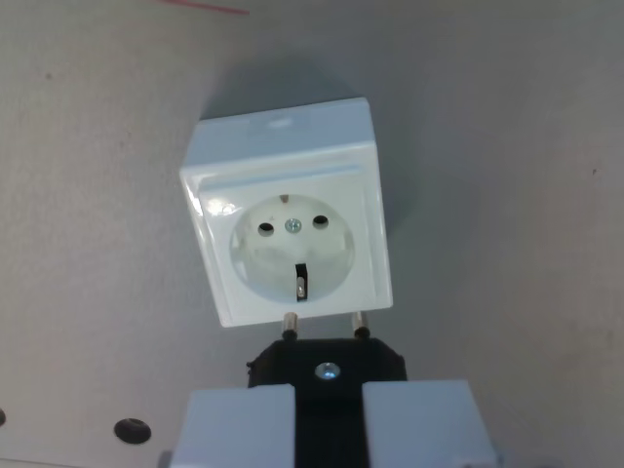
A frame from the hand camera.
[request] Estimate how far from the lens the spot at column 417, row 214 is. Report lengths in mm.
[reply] 237
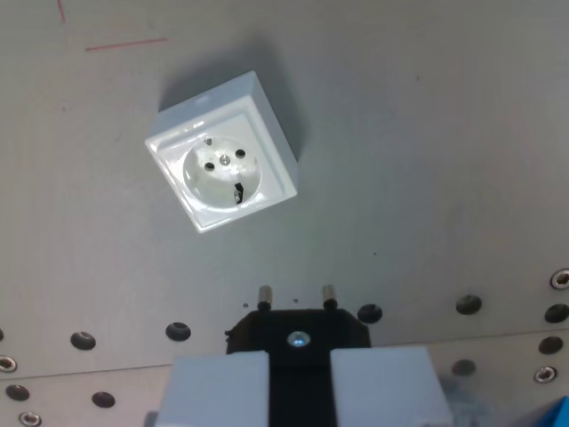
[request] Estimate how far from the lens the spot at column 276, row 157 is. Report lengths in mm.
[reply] 278
